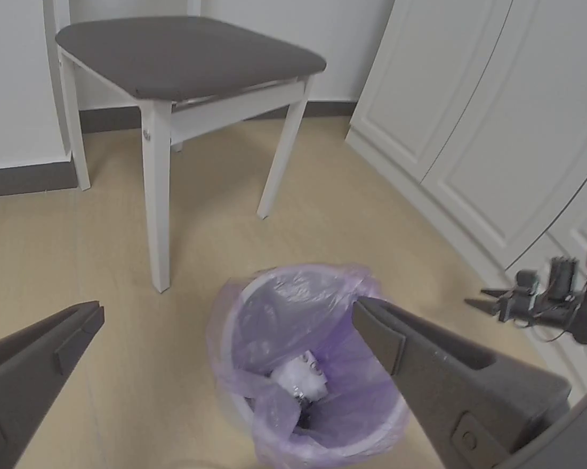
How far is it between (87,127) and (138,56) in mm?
697

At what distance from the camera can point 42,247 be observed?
17.81 inches

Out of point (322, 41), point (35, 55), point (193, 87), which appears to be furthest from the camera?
point (322, 41)

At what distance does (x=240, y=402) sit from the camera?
0.818 ft

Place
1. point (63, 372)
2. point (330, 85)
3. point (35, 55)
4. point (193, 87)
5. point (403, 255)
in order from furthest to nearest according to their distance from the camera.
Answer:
1. point (330, 85)
2. point (403, 255)
3. point (35, 55)
4. point (193, 87)
5. point (63, 372)

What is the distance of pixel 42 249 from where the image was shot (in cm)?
45.1

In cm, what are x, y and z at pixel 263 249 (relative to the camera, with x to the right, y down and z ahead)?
(-7.1, 3.8, 68.0)

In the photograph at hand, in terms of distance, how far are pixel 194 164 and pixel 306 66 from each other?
20.78 inches

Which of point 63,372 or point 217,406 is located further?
point 217,406

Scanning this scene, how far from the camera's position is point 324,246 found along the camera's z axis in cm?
75.4

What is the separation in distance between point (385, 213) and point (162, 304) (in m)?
0.732

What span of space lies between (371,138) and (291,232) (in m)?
0.585

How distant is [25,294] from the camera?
386 mm

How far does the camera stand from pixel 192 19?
0.443m

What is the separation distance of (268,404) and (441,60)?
0.985 metres

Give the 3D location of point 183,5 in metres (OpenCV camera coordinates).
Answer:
(-0.298, -0.680, 0.591)

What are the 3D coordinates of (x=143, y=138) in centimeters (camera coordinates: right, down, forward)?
(-16.9, -10.7, 26.9)

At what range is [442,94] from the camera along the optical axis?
31.06 inches

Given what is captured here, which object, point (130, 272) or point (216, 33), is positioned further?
point (130, 272)

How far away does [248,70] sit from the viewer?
0.289 meters

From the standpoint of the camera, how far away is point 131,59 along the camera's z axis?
23.0 centimetres

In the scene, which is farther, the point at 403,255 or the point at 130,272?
the point at 403,255

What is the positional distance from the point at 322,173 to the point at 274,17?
59.1 centimetres
